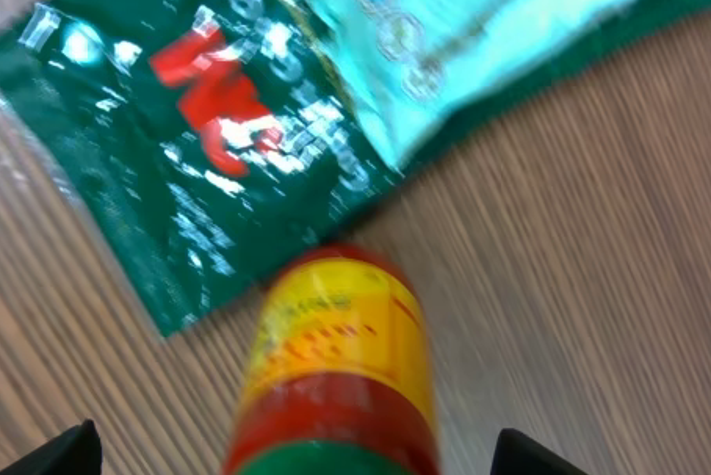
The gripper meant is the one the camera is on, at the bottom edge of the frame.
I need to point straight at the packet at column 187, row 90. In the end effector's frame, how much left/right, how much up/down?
left 43 millimeters, up 52 millimeters
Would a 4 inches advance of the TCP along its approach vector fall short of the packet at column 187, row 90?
yes
